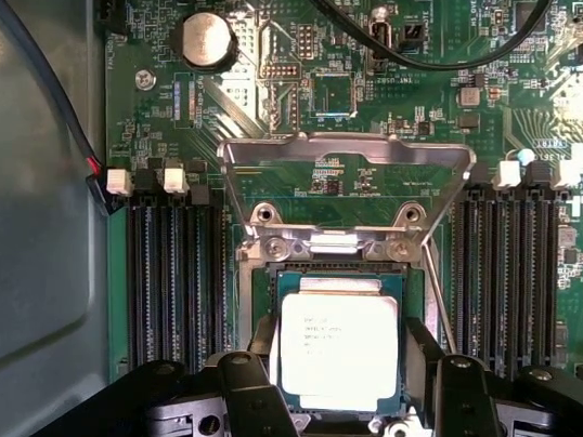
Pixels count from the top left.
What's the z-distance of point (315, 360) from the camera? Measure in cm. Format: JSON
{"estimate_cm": 15.7}
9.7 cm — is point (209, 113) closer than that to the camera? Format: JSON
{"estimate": false}
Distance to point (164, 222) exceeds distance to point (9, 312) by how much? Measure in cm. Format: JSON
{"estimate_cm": 4.2}
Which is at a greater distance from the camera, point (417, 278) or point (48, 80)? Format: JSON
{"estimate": "point (417, 278)"}
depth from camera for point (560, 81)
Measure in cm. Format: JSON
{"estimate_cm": 15.4}
